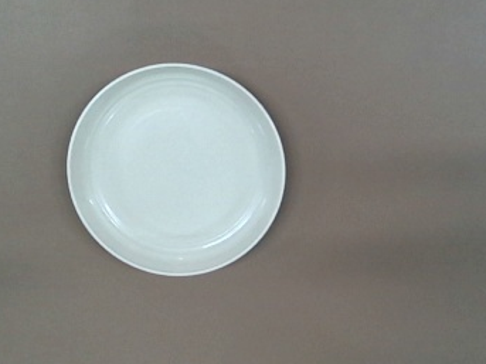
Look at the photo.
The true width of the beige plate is 0.200 m.
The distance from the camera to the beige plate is 0.518 m.
